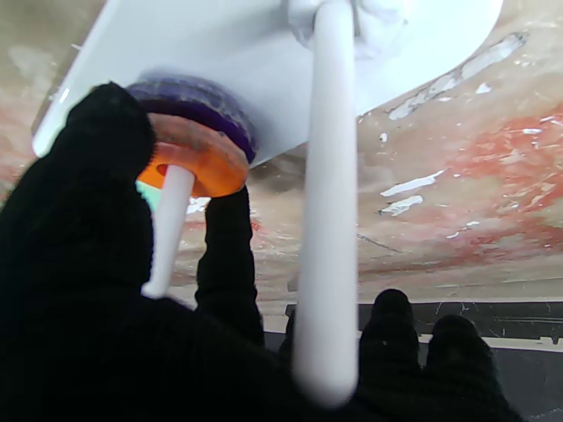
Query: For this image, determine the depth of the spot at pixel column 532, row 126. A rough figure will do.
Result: 14 centimeters
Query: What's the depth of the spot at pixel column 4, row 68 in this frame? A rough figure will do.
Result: 13 centimeters
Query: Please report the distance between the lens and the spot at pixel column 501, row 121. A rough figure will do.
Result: 14 centimeters
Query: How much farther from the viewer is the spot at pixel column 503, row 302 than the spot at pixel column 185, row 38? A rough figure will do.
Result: 33 centimeters
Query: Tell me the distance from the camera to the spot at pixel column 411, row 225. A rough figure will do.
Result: 26 centimeters
